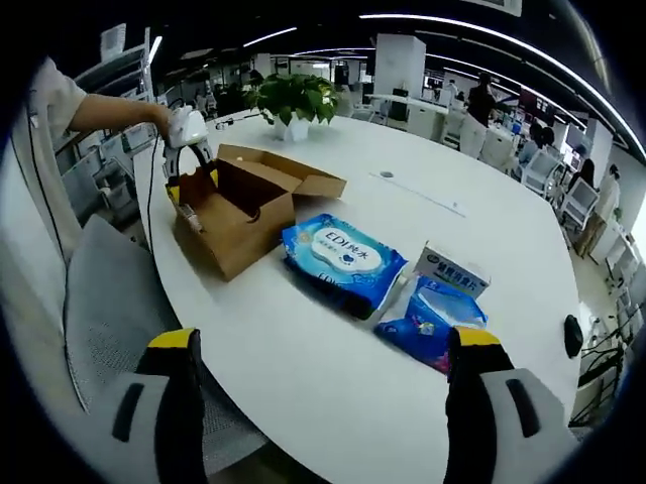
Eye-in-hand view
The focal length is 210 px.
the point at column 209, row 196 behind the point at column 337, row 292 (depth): 0.219 m
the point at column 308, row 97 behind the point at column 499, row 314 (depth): 0.386 m
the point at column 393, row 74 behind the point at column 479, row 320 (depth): 3.728 m
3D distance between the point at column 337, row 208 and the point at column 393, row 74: 5.591 m
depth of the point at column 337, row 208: 0.450 m
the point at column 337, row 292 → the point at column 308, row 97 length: 0.687 m
